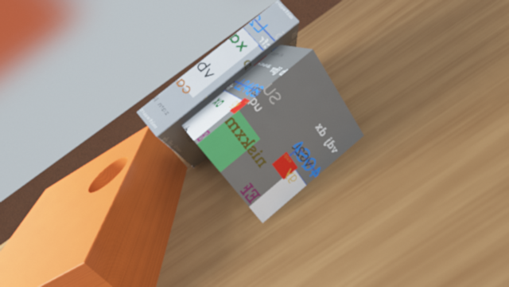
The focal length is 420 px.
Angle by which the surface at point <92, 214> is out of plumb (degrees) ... 90
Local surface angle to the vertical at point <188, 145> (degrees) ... 54
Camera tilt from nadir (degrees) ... 65
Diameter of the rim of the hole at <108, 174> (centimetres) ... 4.0
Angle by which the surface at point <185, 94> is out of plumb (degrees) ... 36
